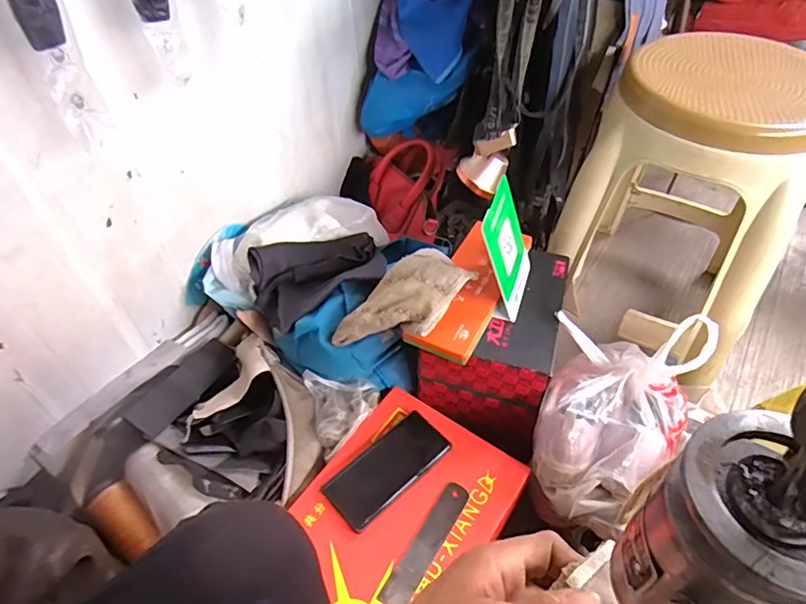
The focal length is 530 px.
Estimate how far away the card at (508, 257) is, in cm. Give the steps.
Opposite edges: (497, 186), (518, 315)
True span across the view ≈ 16.5 cm
Span in pixels = √((518 - 497)² + (315 - 186)²) = 131 px
Distance from the camera = focal length × true span / span in pixels = 530 × 16.5 / 131 = 66.8 cm
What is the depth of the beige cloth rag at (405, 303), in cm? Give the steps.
Opposite edges: (434, 248), (345, 346)
True span across the view ≈ 16.9 cm
Span in pixels = √((434 - 345)² + (346 - 248)²) = 132 px
Distance from the camera = focal length × true span / span in pixels = 530 × 16.9 / 132 = 67.9 cm
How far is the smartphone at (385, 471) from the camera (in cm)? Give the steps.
Opposite edges: (337, 512), (432, 426)
True span across the view ≈ 15.9 cm
Span in pixels = √((432 - 337)² + (512 - 426)²) = 128 px
Distance from the camera = focal length × true span / span in pixels = 530 × 15.9 / 128 = 65.8 cm
